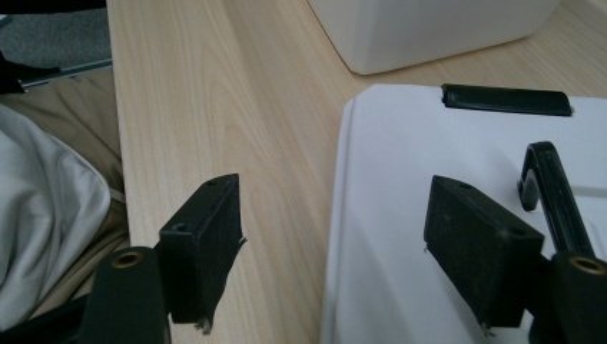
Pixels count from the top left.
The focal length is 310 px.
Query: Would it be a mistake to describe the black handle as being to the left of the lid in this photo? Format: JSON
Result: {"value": "yes"}
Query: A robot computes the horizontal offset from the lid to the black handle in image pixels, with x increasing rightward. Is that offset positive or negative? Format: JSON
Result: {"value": "positive"}
